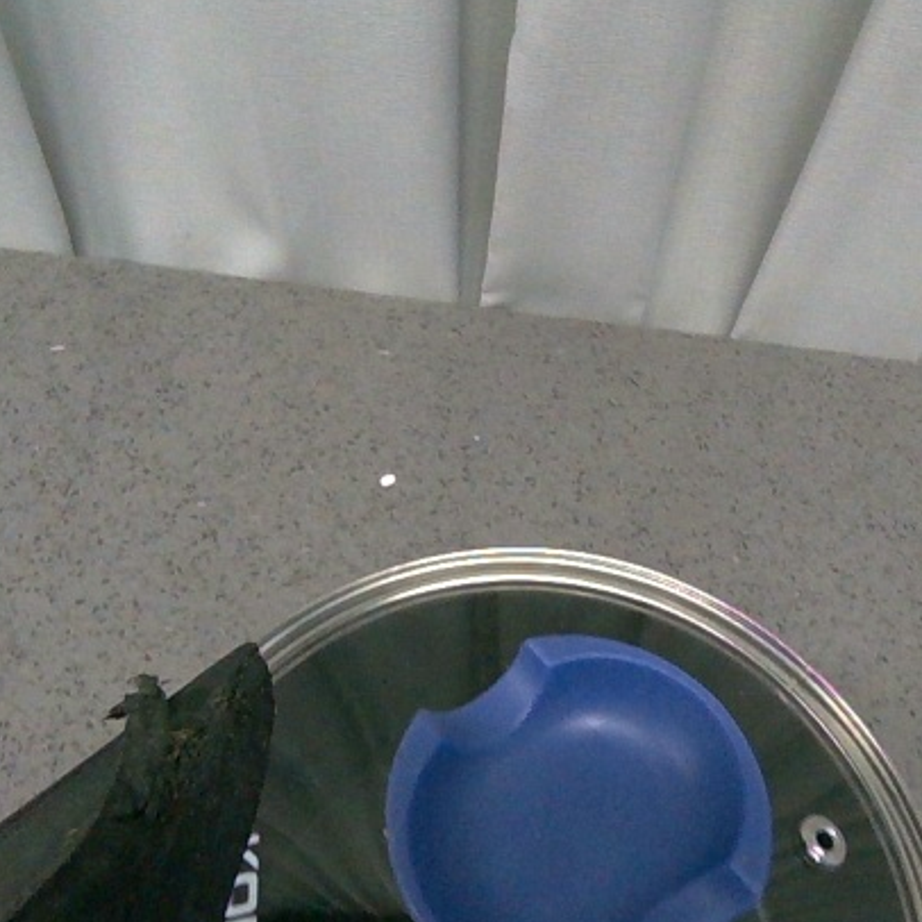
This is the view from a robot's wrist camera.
Which way is the knob from the hand, and how far along each of the hand's axes (inches)? Use a full sentence.
To land the fingertips on the knob, translate the gripper 0.2 inches left, 1.6 inches down and 0.8 inches forward.
